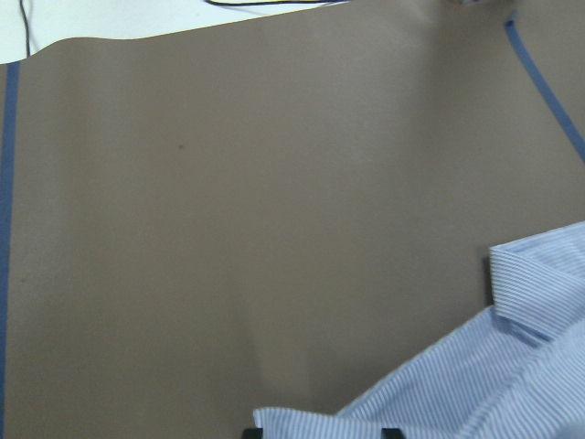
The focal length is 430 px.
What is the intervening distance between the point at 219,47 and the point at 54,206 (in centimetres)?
18.0

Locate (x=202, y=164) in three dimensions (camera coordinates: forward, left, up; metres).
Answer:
(0.304, 0.065, 0.041)

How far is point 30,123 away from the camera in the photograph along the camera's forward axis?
317 mm

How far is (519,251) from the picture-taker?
274 mm

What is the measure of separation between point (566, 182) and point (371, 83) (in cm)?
15.9

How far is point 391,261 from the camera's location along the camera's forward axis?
274mm

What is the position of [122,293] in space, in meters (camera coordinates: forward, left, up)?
(0.263, 0.106, -0.044)

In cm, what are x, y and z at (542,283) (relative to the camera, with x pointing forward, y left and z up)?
(25.7, -15.1, -3.7)

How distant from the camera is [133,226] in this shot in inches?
11.13

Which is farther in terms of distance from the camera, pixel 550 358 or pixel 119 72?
pixel 119 72

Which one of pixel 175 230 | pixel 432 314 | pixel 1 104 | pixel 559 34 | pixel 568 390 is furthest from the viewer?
pixel 559 34

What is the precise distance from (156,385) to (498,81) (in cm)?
33.2

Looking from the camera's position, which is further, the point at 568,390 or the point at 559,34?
the point at 559,34

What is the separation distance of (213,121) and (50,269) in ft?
0.493

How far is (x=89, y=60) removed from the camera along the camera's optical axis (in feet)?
1.128

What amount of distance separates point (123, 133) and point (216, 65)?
0.305 feet

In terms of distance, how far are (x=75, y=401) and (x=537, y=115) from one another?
370 mm

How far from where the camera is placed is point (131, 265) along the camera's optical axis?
271 millimetres

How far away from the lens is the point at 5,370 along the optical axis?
0.243 meters

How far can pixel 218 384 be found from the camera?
0.792 feet

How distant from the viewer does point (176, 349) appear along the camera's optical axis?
0.816 ft

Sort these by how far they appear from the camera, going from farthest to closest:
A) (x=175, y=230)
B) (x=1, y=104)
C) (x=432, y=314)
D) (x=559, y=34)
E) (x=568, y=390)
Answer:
(x=559, y=34) > (x=1, y=104) > (x=175, y=230) > (x=432, y=314) > (x=568, y=390)

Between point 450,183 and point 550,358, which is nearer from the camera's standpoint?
point 550,358
